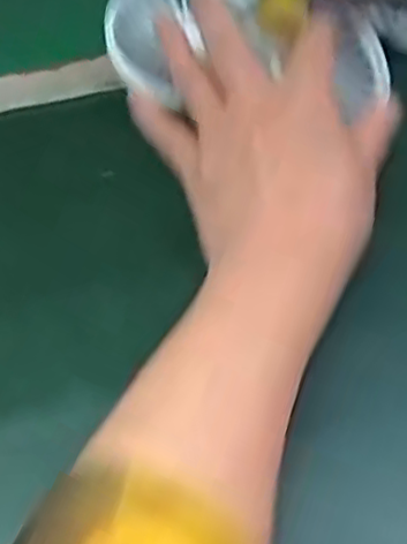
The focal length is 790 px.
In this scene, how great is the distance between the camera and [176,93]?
36.8cm

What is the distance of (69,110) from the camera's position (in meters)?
0.388

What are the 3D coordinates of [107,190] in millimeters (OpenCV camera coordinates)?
(-45, -38, 365)

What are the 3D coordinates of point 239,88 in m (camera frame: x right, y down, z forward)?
(0.015, -0.080, 0.347)

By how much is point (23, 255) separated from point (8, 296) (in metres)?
0.021

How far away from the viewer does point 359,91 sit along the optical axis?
15.72 inches

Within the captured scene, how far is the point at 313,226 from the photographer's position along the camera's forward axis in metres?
0.319

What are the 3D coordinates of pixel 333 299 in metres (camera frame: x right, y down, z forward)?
(0.052, 0.011, 0.318)

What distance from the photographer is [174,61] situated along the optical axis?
373 millimetres

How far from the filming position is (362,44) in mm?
404

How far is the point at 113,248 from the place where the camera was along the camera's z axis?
34.9 centimetres

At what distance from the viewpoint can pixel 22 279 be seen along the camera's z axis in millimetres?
345

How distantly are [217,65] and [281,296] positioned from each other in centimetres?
11.5

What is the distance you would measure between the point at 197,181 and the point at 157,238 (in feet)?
0.100

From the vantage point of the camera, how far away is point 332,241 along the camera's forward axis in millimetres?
319

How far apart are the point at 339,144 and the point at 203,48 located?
0.085m
